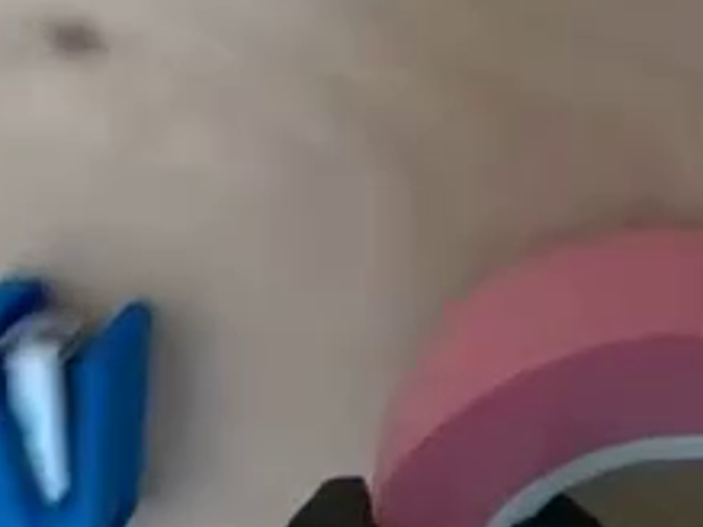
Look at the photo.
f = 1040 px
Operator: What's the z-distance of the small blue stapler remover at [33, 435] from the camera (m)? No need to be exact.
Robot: 0.12 m.
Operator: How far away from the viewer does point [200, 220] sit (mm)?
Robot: 119 mm.
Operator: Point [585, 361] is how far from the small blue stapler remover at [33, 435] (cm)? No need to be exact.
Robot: 7 cm.
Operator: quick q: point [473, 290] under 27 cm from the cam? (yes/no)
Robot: Yes.
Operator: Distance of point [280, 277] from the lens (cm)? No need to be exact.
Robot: 12 cm.
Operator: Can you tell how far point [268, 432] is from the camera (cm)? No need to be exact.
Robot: 13 cm.
